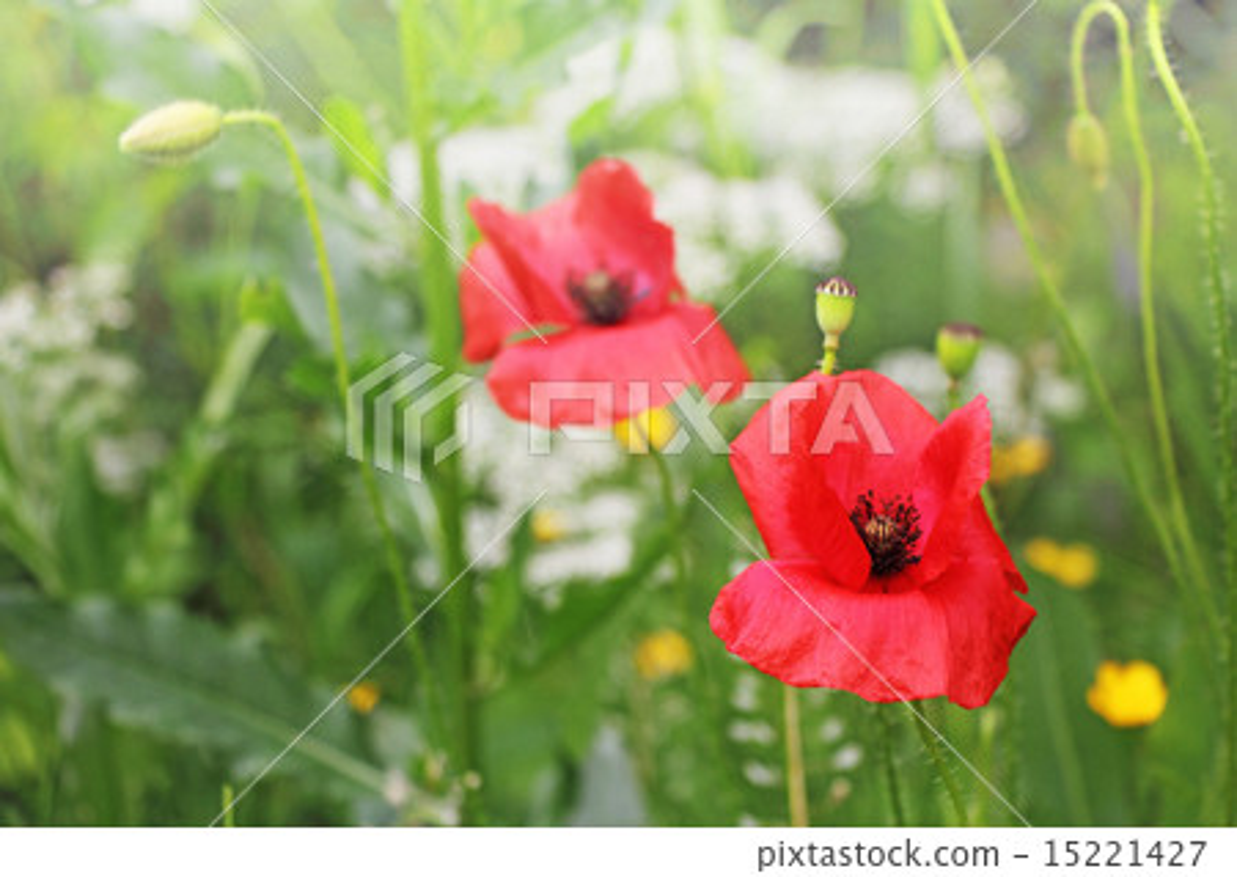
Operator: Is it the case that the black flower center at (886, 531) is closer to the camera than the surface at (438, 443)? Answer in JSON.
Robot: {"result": true}
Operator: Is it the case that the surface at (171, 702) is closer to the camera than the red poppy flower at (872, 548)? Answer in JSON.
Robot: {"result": false}
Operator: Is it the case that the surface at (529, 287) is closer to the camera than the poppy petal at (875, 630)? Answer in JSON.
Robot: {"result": false}
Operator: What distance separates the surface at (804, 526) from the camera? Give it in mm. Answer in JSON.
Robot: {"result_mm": 376}
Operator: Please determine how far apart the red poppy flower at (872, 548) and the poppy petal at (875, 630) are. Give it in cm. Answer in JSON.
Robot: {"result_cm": 2.6}
